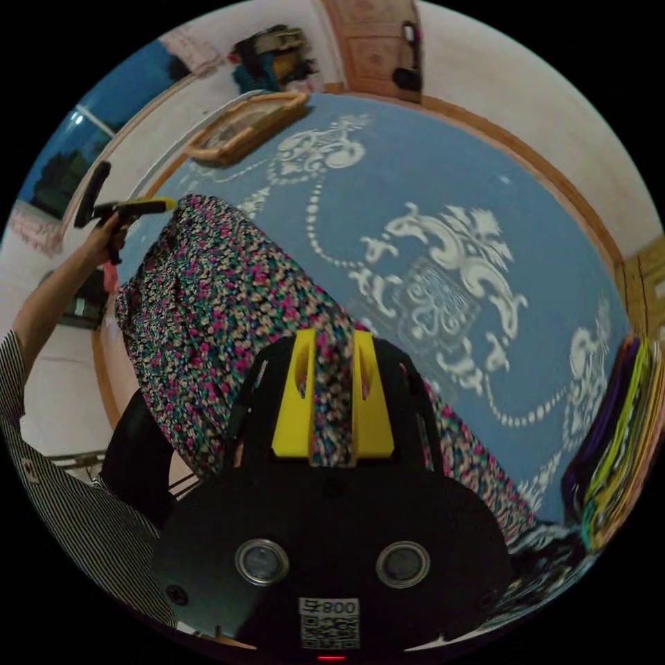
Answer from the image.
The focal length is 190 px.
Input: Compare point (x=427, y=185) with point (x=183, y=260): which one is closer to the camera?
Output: Point (x=427, y=185)
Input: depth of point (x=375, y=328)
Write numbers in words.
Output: Three hundred thirty millimetres
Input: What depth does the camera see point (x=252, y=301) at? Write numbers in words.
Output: Three hundred sixty-six millimetres
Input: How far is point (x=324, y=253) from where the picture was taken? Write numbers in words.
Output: Three hundred sixty millimetres
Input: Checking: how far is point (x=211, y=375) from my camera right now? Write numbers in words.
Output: Three hundred forty-five millimetres
